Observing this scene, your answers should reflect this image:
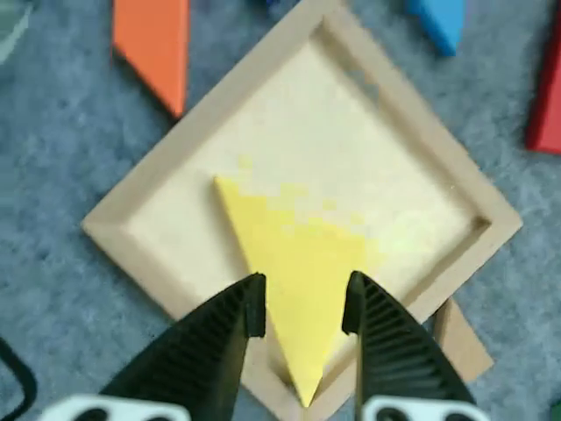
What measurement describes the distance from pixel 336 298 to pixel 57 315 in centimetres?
11.0

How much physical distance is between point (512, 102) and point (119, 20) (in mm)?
150

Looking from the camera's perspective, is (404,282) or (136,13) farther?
(404,282)

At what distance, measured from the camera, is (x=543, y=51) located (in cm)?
15.5

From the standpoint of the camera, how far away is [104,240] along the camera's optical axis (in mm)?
145

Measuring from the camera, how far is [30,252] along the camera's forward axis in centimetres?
15.3

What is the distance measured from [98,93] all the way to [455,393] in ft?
0.485

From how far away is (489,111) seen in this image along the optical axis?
0.157 meters

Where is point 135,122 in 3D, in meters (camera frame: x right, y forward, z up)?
(-0.058, 0.149, 0.033)

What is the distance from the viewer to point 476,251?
0.511 ft

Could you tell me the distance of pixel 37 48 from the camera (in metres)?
0.144

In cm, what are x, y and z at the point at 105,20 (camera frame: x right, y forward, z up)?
(-6.7, 14.4, 6.9)

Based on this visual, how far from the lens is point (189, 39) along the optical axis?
147mm

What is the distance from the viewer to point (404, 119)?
149mm

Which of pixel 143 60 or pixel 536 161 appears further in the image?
pixel 536 161

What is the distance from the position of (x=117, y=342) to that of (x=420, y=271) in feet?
0.408

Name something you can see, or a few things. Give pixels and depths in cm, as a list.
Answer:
- yellow triangle [298, 263]: 15.4 cm
